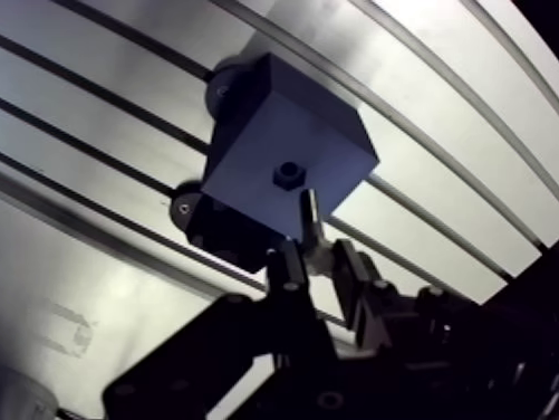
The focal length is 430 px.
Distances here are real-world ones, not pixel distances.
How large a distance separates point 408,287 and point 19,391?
523 mm

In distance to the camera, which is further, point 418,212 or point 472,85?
point 418,212

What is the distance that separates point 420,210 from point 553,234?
6.32 inches

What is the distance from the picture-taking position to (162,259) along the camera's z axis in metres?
0.378

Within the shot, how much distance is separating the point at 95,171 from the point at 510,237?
0.377 metres

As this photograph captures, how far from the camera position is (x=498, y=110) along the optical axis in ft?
0.956

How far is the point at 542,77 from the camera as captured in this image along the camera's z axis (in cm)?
27.5

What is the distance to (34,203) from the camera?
1.089ft

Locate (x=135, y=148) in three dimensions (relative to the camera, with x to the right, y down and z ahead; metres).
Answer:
(-0.107, -0.047, 0.305)

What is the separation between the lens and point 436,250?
377 millimetres

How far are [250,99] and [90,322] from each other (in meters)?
0.312

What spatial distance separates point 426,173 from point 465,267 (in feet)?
0.417

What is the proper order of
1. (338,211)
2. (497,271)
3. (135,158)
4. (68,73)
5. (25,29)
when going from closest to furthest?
(25,29) < (68,73) < (135,158) < (338,211) < (497,271)

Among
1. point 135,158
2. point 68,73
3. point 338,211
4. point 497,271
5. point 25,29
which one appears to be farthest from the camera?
point 497,271

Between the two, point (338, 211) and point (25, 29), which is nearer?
point (25, 29)

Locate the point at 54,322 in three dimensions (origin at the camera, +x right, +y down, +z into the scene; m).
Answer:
(-0.246, 0.125, 0.413)

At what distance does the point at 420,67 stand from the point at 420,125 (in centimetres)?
4.5

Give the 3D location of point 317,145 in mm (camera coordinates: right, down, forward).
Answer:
(21, -35, 231)

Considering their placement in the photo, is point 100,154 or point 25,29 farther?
point 100,154

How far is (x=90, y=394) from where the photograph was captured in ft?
1.690

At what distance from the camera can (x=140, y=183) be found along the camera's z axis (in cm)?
32.5

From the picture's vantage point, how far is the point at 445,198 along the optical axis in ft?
1.118

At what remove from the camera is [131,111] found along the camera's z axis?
0.949ft
